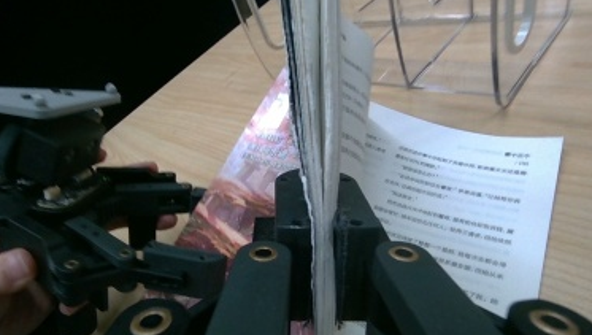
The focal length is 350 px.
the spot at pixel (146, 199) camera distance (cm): 21.5
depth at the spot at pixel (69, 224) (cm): 17.4
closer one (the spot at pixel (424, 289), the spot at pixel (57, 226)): spot at pixel (424, 289)
